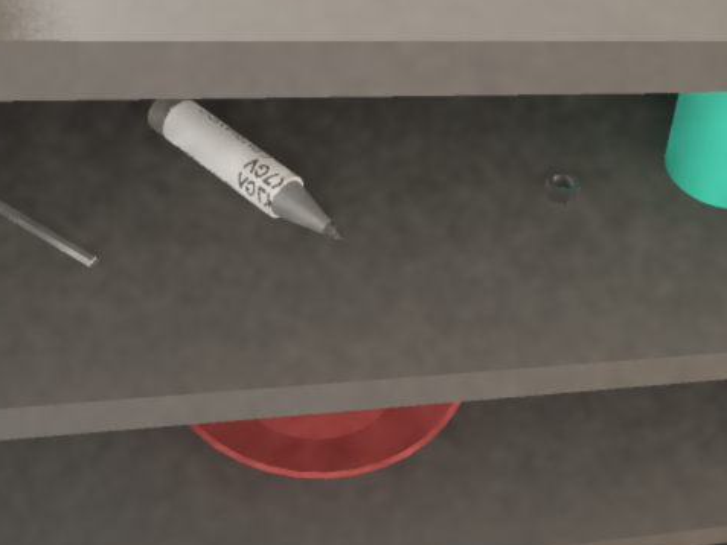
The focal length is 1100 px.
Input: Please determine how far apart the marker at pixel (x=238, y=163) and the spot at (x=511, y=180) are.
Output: Roughly 11.4 cm
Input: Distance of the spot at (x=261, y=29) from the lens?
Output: Roughly 27.2 cm
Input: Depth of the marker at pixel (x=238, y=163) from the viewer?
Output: Roughly 42.7 cm
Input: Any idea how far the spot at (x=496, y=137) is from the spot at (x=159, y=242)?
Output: Roughly 15.3 cm
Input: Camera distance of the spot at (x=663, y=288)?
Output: Roughly 42.6 cm
